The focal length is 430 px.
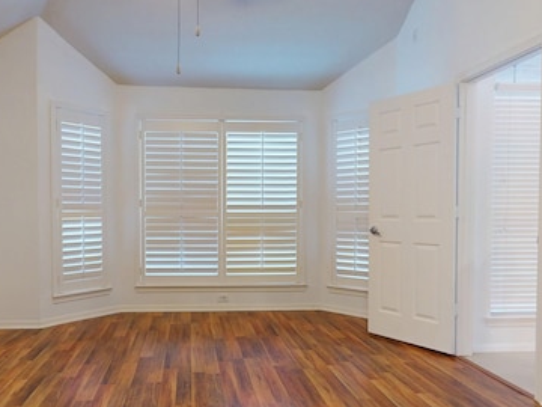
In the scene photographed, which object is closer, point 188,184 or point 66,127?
point 66,127

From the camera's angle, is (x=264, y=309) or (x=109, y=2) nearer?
(x=109, y=2)

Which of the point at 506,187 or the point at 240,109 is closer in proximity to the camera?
the point at 506,187

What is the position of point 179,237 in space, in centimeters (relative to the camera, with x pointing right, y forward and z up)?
(-103, 467, -38)

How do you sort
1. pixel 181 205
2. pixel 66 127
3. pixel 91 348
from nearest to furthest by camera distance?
1. pixel 91 348
2. pixel 66 127
3. pixel 181 205

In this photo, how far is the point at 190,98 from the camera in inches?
187

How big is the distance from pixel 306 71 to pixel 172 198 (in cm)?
196

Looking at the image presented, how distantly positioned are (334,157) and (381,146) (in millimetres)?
971

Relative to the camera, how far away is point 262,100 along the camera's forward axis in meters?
4.90

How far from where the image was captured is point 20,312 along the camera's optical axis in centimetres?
366

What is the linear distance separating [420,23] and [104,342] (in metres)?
3.83

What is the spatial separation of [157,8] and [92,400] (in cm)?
318

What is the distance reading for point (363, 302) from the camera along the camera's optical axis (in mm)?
4597

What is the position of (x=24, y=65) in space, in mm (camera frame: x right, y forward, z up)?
(-2212, 3639, 1235)

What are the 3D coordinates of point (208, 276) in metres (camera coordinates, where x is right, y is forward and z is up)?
(-0.72, 4.71, -0.82)

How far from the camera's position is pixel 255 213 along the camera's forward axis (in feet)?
15.8

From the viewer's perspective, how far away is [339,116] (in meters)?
4.80

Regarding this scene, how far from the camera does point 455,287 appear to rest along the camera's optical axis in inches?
135

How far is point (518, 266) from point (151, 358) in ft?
9.86

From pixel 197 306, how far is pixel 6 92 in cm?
286

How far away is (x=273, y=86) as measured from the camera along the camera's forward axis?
15.9 ft

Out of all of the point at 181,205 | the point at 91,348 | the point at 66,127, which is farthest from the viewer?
the point at 181,205

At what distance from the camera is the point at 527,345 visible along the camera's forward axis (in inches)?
144
